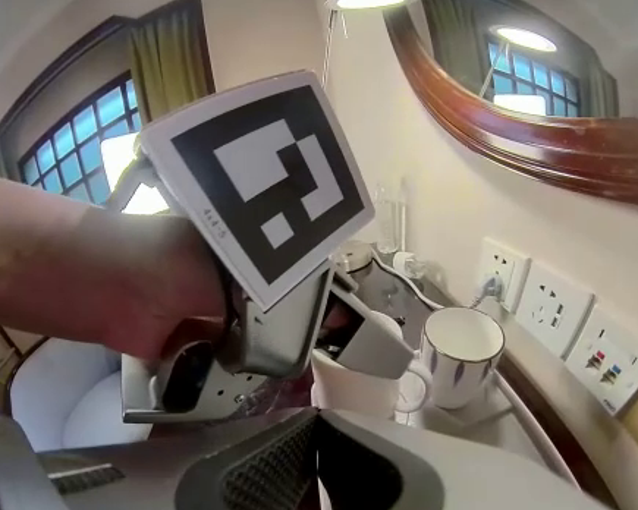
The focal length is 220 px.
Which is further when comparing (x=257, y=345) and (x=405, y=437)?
(x=257, y=345)

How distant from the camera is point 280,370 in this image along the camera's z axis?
0.095 meters

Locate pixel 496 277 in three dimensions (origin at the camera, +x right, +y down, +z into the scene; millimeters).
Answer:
(269, 25, 281)

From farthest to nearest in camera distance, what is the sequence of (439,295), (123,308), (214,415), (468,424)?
(439,295) > (468,424) > (214,415) > (123,308)

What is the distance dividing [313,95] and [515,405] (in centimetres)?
32.3

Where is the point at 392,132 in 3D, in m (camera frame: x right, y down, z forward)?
(0.201, -0.349, 0.582)

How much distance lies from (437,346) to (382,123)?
2.222ft

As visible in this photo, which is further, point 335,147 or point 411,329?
point 411,329

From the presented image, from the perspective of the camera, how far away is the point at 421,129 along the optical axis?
0.438 m

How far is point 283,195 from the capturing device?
8.6cm

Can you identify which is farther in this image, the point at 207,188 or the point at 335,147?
the point at 335,147

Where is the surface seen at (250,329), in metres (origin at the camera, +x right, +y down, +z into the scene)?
(-0.030, 0.031, 0.088)

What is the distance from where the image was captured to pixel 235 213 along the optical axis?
76 mm

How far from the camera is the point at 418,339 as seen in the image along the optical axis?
1.045ft

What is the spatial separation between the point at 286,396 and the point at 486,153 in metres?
0.430

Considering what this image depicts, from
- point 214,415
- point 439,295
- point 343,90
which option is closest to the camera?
point 214,415

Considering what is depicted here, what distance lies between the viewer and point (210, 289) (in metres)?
0.092

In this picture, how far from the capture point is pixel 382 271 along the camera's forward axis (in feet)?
1.823

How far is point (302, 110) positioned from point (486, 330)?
0.736 feet

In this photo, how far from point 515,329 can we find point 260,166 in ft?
1.228

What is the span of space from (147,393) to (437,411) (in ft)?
0.870

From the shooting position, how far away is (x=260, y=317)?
0.091 metres

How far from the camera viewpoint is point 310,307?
0.101 metres
